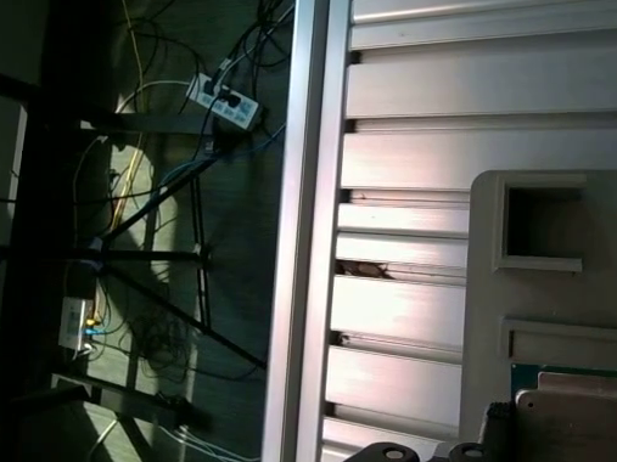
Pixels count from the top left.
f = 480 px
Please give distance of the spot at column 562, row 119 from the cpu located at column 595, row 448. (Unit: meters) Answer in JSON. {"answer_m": 0.173}
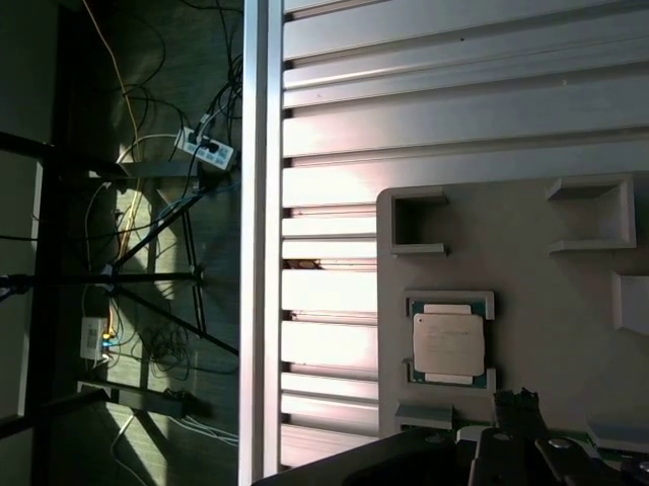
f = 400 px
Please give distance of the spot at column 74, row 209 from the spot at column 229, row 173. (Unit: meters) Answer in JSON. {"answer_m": 0.619}
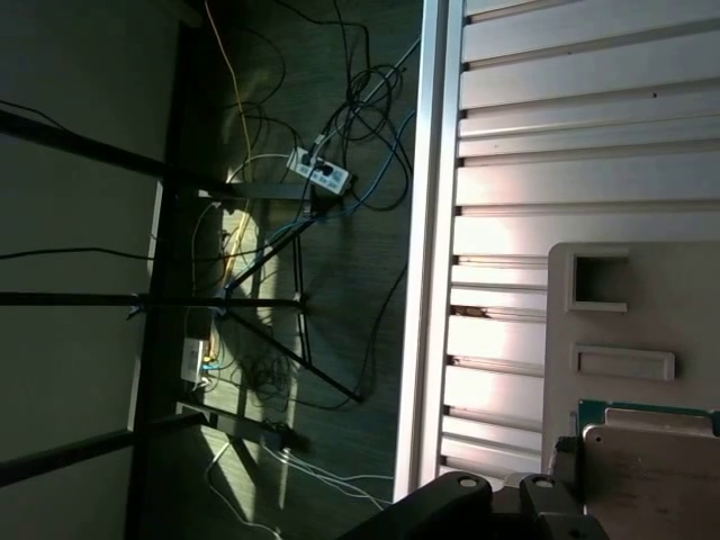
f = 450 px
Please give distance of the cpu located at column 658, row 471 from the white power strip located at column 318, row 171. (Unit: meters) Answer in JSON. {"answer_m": 1.168}
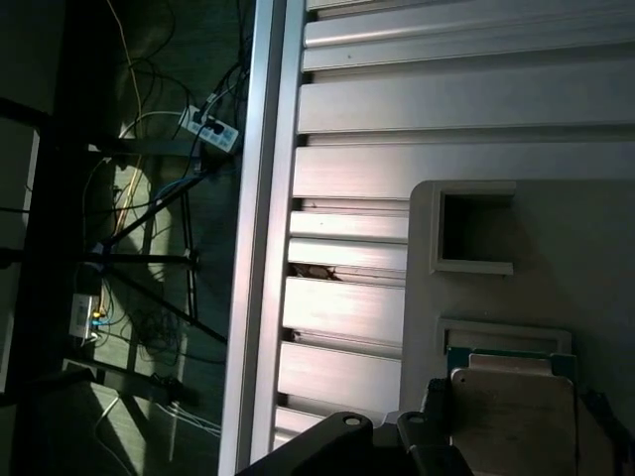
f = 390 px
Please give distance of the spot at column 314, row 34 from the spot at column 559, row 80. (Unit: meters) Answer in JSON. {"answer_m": 0.148}
